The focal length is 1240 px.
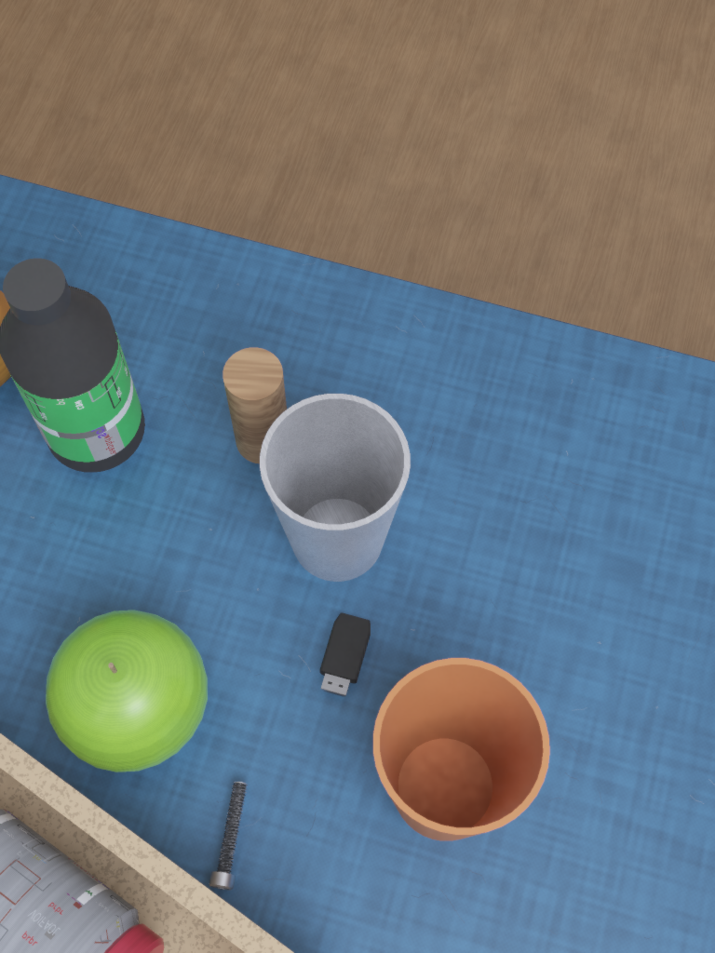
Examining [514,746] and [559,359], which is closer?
[514,746]

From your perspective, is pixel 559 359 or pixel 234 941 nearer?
pixel 234 941

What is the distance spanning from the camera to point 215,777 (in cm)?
65.5

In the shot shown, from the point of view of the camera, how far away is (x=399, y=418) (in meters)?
0.74

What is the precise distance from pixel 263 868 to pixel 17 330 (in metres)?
0.30

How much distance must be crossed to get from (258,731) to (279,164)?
1065mm

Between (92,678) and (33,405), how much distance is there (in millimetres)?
154

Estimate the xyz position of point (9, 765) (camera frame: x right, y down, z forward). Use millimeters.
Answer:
(-164, 136, 583)

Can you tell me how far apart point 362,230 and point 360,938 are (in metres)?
1.07

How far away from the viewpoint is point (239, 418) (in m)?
0.68

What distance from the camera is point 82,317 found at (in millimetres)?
620

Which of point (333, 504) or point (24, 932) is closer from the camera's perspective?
point (24, 932)

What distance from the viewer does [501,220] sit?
1.55 m

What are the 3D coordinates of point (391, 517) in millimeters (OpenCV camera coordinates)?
(17, 21, 632)

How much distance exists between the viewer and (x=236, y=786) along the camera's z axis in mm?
645

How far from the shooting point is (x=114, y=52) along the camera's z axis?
165.8 cm

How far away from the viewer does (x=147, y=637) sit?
61.4 cm
